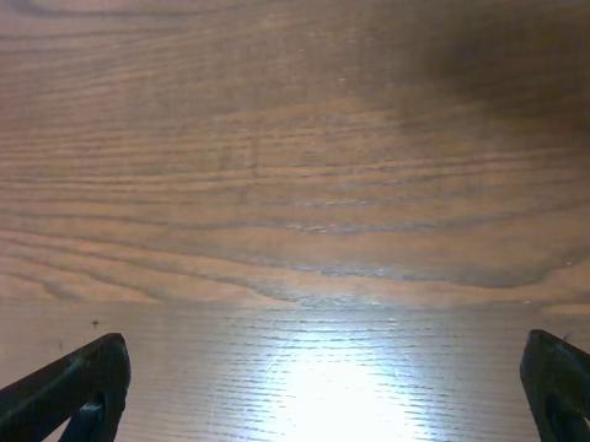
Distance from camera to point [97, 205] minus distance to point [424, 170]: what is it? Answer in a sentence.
The depth offset of point [97, 205] relative to point [424, 170] is 7.7 cm.
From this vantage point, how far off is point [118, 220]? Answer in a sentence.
The depth of point [118, 220] is 29.9 cm.
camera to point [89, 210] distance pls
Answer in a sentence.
Point [89, 210] has a depth from the camera of 30.8 cm.
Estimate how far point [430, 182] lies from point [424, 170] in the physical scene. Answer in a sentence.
A straight line from point [424, 170] to point [430, 182] would be 0.8 cm long.
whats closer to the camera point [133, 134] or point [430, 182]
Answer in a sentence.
The nearer to the camera, of point [133, 134] and point [430, 182], is point [430, 182].
